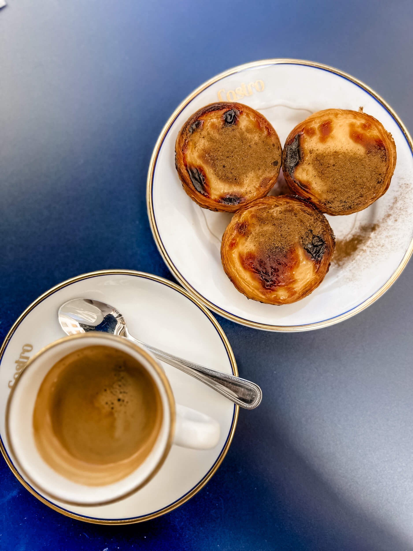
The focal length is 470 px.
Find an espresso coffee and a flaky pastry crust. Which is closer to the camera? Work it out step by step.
Espresso coffee: at (97, 415), depth ~ 25.9 cm
Flaky pastry crust: at (339, 160), depth ~ 28.5 cm
Comparison: 25.9 < 28.5
Closer to the camera: espresso coffee
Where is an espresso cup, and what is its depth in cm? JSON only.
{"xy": [96, 420], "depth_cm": 25.8}
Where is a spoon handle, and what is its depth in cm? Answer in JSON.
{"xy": [212, 378], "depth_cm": 28.0}
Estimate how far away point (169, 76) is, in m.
0.338
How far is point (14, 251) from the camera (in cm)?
33.3
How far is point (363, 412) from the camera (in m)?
0.346
